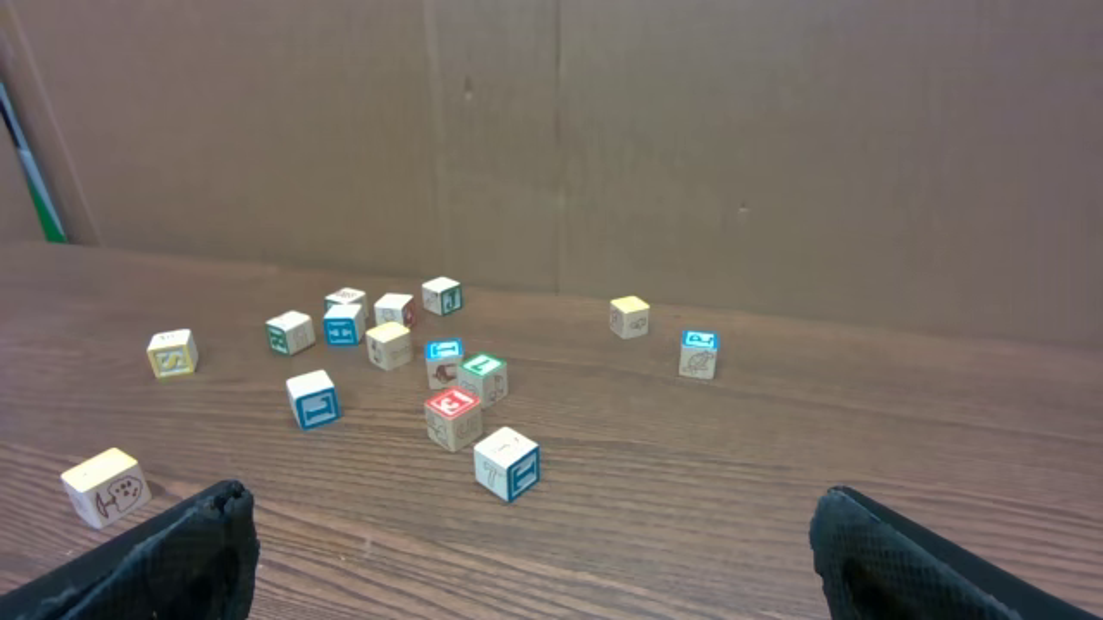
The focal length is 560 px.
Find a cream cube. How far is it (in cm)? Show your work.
Pixel: (174, 353)
Opposite edges: (168, 333), (176, 373)
Apparent size = √((176 - 168)² + (373 - 333)²) = 41 px
Physical size ≈ 3.7 cm
Depth = focal length × physical size / apparent size = 560 × 3.7 / 41 = 50.5 cm
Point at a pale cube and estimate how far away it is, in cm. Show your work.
Pixel: (312, 393)
Opposite edges: (305, 375), (322, 424)
Apparent size = √((322 - 305)² + (424 - 375)²) = 52 px
Physical size ≈ 4.0 cm
Depth = focal length × physical size / apparent size = 560 × 4.0 / 52 = 43.1 cm
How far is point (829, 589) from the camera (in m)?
0.091
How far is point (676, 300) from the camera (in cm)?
62.4
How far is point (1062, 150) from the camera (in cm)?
47.0
